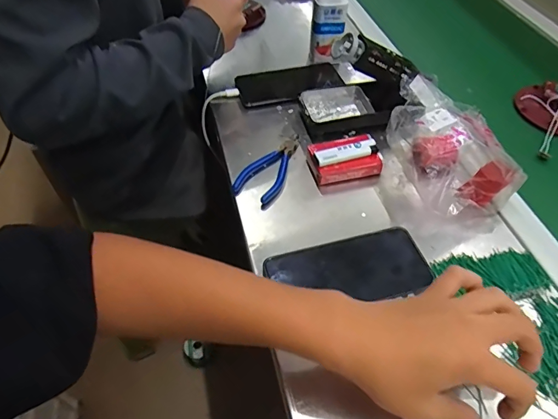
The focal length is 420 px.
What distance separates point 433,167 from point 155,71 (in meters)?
0.350

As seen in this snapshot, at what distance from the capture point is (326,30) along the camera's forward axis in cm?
64.8

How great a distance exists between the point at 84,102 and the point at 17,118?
6.8 cm

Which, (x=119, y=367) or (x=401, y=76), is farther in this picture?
(x=119, y=367)

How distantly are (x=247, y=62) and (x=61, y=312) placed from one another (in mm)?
555

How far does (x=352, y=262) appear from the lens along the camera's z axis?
0.437 metres

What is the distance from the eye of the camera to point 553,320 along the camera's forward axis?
403mm

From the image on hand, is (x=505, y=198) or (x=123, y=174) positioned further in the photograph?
(x=123, y=174)

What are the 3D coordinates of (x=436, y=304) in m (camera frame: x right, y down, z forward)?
(0.125, 0.075, 0.329)

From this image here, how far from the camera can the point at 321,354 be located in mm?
297

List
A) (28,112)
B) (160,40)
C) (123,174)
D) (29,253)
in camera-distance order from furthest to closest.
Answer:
1. (123,174)
2. (160,40)
3. (28,112)
4. (29,253)

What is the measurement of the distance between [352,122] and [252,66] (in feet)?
0.834

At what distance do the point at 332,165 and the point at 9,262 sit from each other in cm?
34.6

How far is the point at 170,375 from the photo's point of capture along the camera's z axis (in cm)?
110.5

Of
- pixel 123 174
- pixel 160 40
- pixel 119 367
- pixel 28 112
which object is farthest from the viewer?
pixel 119 367

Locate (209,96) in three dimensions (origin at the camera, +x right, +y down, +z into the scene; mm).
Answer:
(-105, -170, 625)

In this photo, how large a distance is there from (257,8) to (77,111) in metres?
0.437

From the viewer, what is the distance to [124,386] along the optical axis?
105.7cm

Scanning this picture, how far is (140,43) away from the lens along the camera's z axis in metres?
0.509

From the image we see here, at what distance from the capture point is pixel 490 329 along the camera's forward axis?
1.028 feet

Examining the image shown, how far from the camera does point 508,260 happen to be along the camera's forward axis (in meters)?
0.439

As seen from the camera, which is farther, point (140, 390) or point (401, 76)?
point (140, 390)

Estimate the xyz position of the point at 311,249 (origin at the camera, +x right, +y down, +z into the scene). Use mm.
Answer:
(34, 43, 444)
